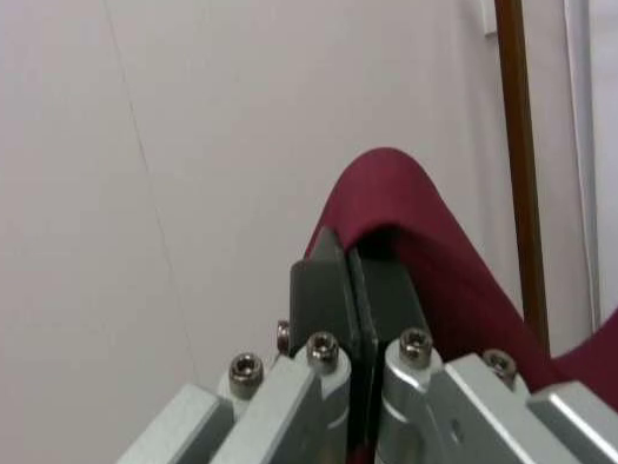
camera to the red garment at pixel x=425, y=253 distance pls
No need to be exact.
approximately 132 mm
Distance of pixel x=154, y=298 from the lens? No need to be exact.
approximately 645 mm
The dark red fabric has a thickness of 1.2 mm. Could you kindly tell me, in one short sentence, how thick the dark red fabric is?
The dark red fabric is 1.2 mm thick.
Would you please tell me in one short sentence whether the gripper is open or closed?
The gripper is closed.
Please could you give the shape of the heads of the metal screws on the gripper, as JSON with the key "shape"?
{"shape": "round"}
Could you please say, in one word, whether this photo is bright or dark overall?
Bright
